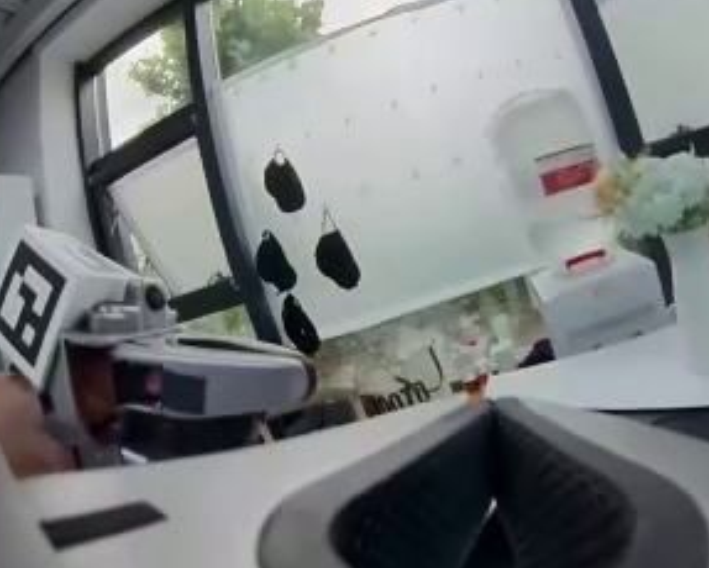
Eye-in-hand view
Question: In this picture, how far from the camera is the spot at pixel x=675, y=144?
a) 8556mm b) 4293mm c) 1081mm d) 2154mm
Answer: c

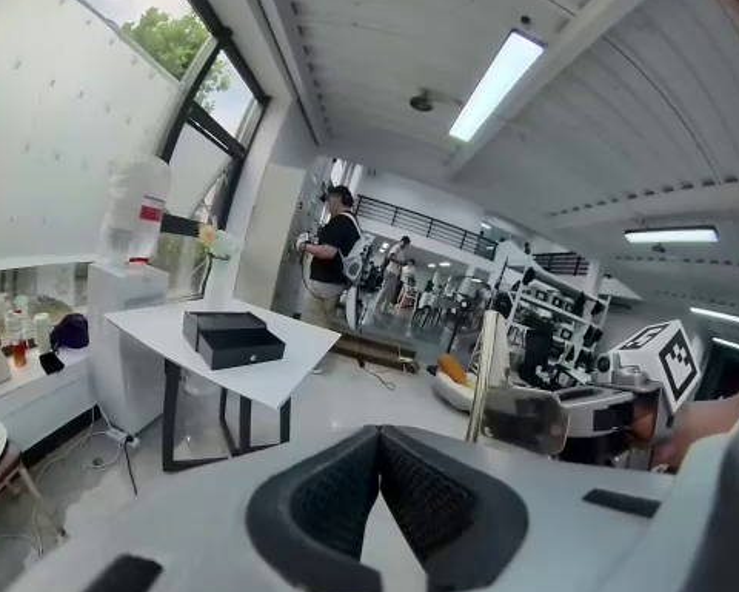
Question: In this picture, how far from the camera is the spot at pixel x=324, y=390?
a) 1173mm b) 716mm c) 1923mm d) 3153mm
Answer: c

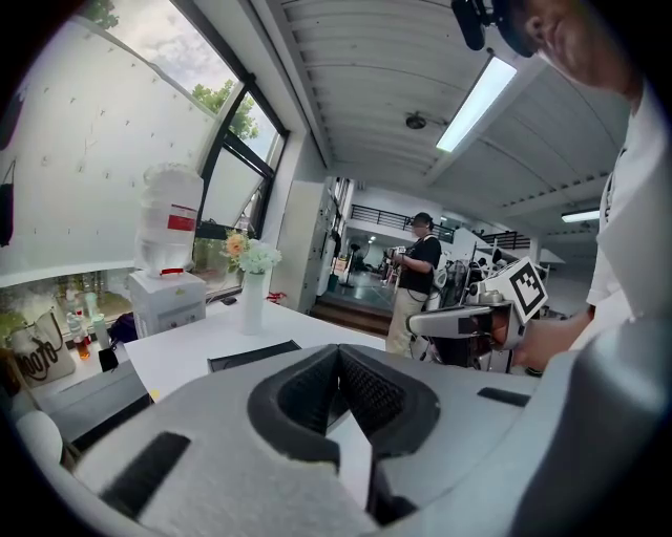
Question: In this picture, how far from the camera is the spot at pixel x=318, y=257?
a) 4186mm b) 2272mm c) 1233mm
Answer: b

